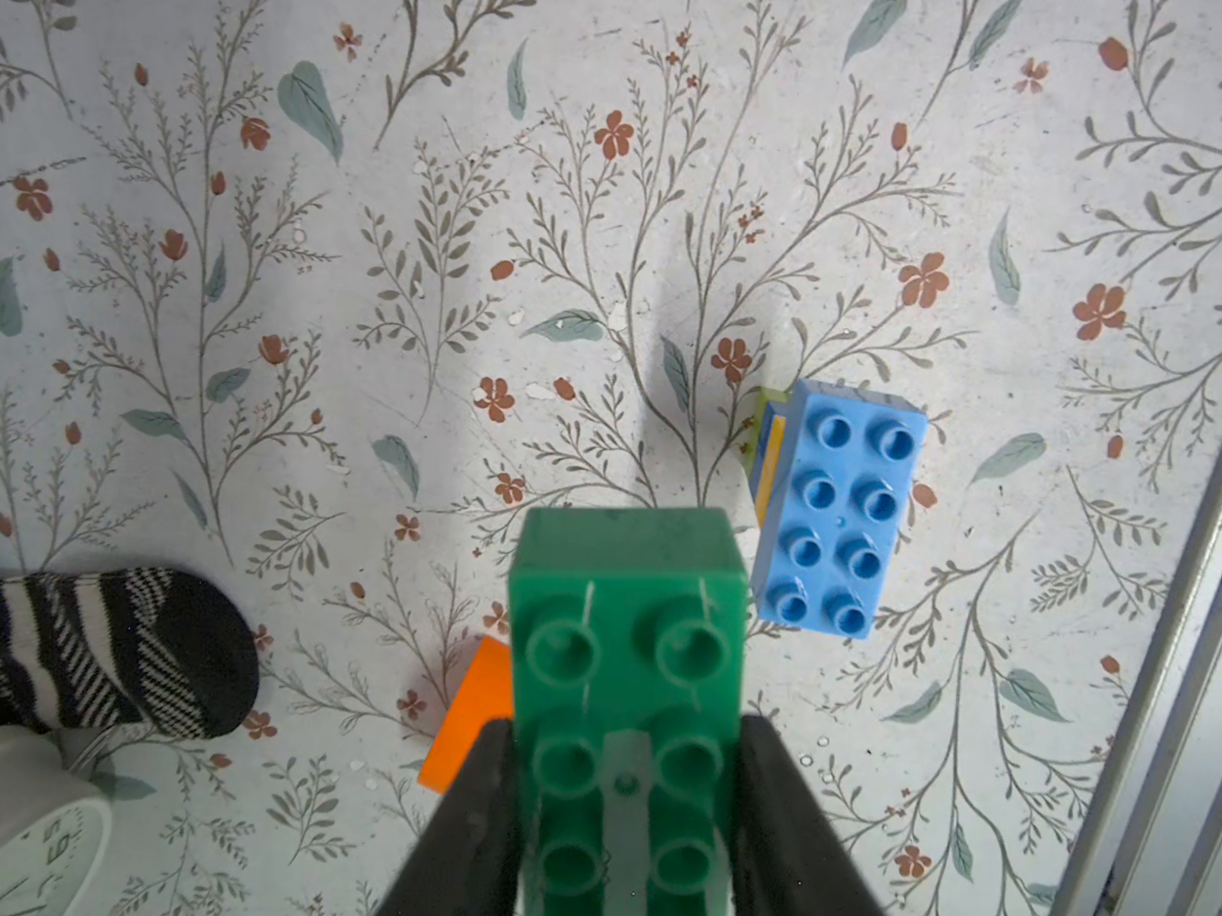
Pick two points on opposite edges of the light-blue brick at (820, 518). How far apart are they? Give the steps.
Real span ≈ 6.4 cm
Edges: (792, 627), (854, 389)
Apparent span = √((854 - 792)² + (627 - 389)²) = 246 px
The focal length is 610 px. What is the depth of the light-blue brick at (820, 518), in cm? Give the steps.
Distance = focal length × real span / apparent span = 610 × 6.4 / 246 = 15.9 cm
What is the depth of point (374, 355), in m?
0.25
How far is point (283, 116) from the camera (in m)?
0.23
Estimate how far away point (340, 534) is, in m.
0.27
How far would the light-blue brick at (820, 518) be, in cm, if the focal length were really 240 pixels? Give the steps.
Distance = focal length × real span / apparent span = 240 × 6.4 / 246 = 6.2 cm
